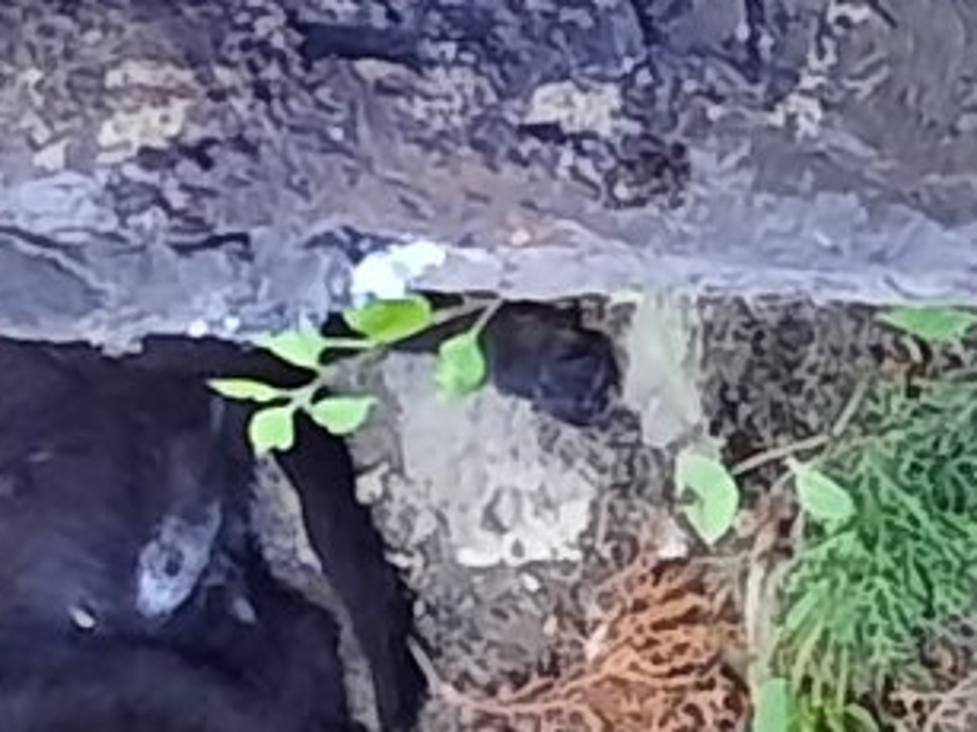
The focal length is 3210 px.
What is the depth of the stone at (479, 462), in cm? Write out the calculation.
Opposite edges: (400, 472), (601, 473)
True span ~ 17.7 cm
Span in the image = sqrt((601 - 400)**2 + (473 - 472)**2) = 201 px
Distance from the camera = focal length * true span / span in the image = 3210 * 17.7 / 201 = 282.7 cm
